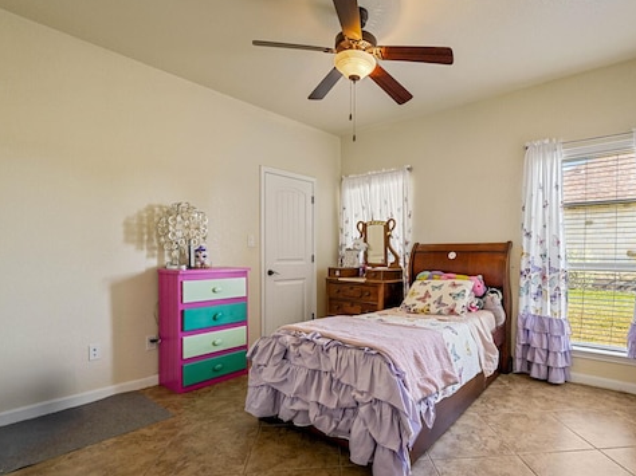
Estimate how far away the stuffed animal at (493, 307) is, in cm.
320.1
